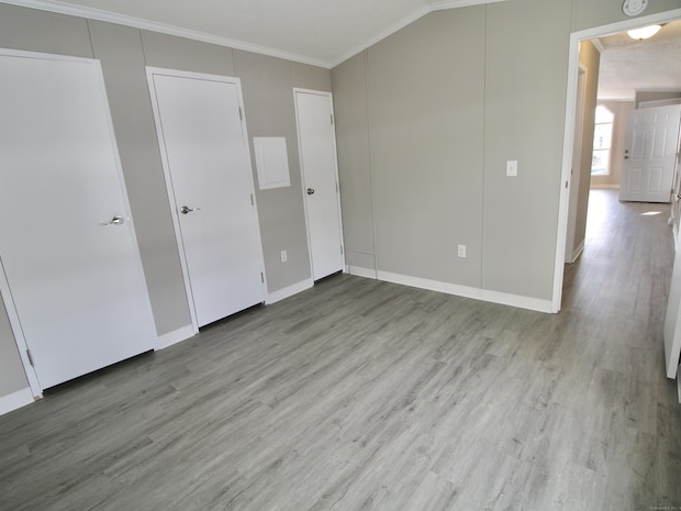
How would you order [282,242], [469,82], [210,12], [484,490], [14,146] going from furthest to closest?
[282,242] > [469,82] > [210,12] > [14,146] > [484,490]

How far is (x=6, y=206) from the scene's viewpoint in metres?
2.15

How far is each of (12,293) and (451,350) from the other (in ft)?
9.60

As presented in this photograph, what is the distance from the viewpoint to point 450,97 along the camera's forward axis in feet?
10.6

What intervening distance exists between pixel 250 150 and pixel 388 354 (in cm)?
221

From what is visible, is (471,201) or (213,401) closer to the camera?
(213,401)

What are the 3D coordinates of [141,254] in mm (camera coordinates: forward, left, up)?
(2722, 1533, 8)

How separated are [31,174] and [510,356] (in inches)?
131

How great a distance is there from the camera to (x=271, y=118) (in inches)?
137

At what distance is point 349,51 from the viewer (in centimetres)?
375

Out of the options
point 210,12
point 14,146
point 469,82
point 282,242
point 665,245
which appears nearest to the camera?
point 14,146

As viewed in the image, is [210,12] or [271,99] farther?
[271,99]

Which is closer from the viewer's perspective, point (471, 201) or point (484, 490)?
point (484, 490)

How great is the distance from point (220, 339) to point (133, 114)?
1867 mm

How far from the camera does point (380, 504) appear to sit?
147cm

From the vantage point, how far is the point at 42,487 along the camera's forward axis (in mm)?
1687

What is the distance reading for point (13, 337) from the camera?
2.25 meters

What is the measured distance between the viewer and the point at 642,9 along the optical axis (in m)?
2.29

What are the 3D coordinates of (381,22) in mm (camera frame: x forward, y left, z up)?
(3277, -379, 2141)

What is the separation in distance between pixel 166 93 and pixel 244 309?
1.99 metres

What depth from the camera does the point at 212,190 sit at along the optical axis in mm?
3089

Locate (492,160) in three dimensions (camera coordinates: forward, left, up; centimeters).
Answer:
(311, -133, 82)

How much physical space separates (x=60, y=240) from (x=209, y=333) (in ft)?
4.36
